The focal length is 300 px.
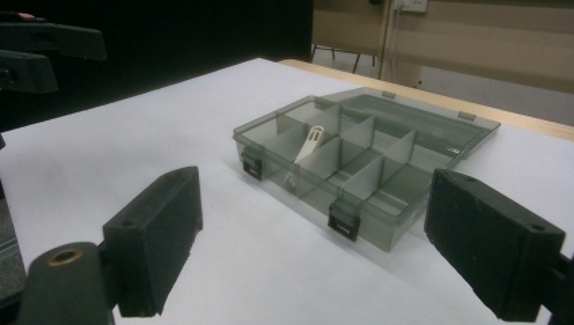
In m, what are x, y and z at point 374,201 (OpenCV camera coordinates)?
(0.082, 0.036, 0.274)

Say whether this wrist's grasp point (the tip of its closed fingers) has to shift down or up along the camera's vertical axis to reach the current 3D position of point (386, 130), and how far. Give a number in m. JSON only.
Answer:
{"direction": "up", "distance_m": 0.042}

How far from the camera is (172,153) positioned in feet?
1.19

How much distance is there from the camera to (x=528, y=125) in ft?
1.38

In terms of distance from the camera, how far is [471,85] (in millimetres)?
2031

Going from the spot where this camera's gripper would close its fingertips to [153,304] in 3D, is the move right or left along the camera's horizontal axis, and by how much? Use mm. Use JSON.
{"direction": "left", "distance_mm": 35}

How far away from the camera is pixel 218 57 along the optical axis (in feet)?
3.33

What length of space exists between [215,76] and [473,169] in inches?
18.51

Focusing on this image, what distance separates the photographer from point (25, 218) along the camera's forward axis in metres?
0.28

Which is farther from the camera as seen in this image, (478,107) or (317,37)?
(317,37)

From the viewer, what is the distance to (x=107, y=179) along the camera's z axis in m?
0.32

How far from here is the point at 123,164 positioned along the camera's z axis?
34.6 cm

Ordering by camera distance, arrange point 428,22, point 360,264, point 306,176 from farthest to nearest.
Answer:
point 428,22 → point 306,176 → point 360,264

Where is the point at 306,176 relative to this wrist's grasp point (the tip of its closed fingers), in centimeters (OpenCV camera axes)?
(0.8, 0.6, 13.9)

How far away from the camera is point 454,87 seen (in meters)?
2.08

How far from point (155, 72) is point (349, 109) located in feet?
2.32

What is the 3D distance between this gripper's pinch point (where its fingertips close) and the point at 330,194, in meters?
0.13

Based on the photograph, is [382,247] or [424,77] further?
[424,77]

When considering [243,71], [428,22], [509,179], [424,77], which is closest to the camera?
[509,179]

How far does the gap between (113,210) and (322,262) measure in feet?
0.67

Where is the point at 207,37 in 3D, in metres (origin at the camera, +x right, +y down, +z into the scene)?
(-0.256, -0.408, 0.956)

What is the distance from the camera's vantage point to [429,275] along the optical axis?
0.21 m

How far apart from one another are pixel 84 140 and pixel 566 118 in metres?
1.79

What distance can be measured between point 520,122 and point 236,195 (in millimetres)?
423

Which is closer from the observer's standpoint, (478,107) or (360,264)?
(360,264)

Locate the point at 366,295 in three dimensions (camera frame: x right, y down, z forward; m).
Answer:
(0.054, 0.091, 0.200)

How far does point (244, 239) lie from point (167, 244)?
0.19m
